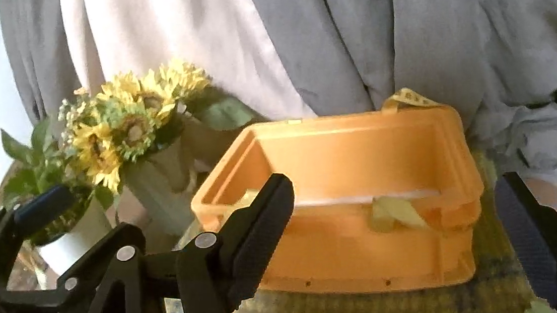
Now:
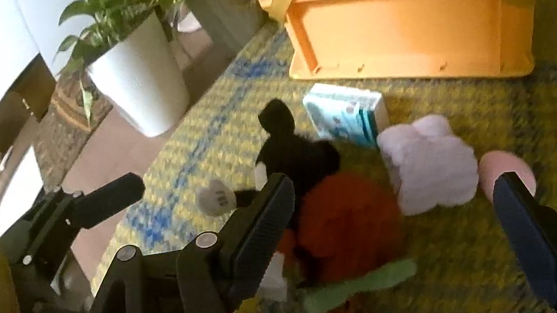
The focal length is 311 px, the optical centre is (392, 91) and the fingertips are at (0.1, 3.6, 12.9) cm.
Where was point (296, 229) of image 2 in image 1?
out of view
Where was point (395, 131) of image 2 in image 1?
out of view
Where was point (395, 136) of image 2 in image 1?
out of view
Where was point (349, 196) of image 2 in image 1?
out of view
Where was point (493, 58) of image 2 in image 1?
[436, 272]
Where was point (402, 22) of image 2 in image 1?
[347, 252]
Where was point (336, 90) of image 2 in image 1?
out of view
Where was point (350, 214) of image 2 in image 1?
out of view
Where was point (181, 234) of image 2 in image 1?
out of view
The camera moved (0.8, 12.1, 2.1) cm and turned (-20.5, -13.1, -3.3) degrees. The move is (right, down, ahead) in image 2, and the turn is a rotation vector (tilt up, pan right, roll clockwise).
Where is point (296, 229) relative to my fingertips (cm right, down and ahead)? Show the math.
Match in image 1: out of view, so can't triangulate
Estimated depth: about 17.0 cm
Right of the camera: about -5.9 cm
Down from the camera: about 8.5 cm
Offset = (right, down, depth) - fingertips = (-5.9, 8.5, 17.0) - (0.1, 3.6, 12.9) = (-6.0, 4.9, 4.1) cm
Between the fingers? no
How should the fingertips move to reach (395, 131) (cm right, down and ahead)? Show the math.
Match in image 1: out of view, so can't triangulate
Estimated depth: about 22.4 cm
Right of the camera = (x - centre x) * depth / focal length = (395 - 392) * 22.4 / 311 = 0.2 cm
Down from the camera = (y - centre y) * depth / focal length = (131 - 91) * 22.4 / 311 = 2.9 cm
Offset = (right, down, depth) - fingertips = (0.2, 2.9, 22.4) - (0.1, 3.6, 12.9) = (0.1, -0.7, 9.5) cm
Between the fingers? no
